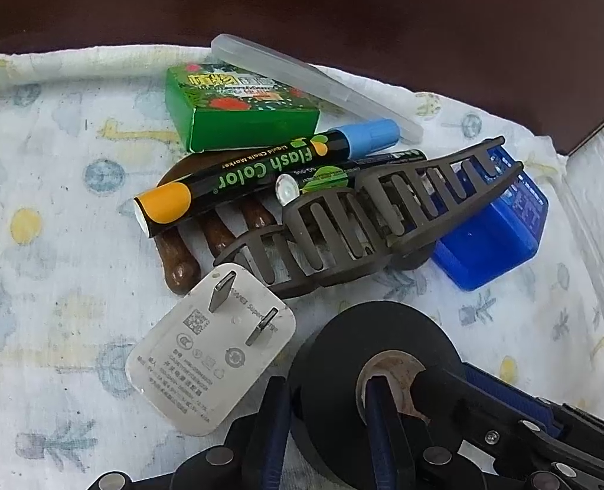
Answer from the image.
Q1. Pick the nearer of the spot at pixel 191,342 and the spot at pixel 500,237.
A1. It's the spot at pixel 191,342.

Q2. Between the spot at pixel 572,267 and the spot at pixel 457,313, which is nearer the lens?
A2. The spot at pixel 457,313 is in front.

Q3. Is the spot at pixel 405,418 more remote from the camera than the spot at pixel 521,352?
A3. no

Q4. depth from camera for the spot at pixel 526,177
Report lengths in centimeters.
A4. It's 15.8 cm away.

